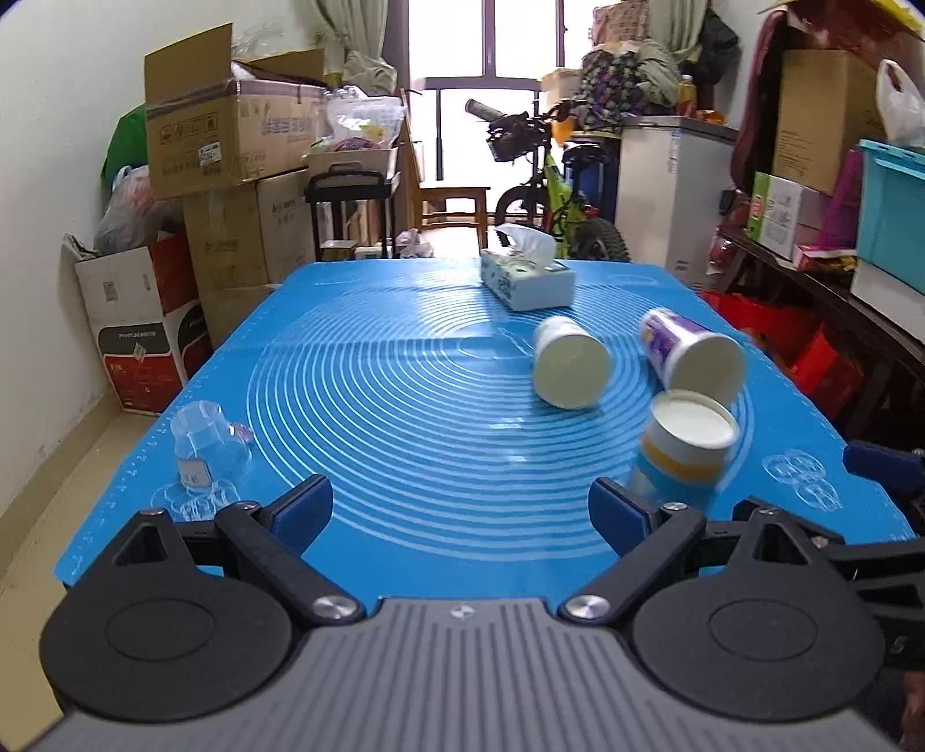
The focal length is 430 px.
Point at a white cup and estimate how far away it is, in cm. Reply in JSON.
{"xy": [570, 361], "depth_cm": 34.0}
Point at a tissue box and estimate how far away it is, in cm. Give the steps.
Location: (525, 286)
Edges: (527, 259), (527, 310)
Size in pixels = 310 - 259 = 51 px
Physical size ≈ 6.6 cm
Depth = focal length × physical size / size in pixels = 430 × 6.6 / 51 = 55.6 cm
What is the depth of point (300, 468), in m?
0.29
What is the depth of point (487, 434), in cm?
33.2
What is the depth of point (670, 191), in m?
1.32
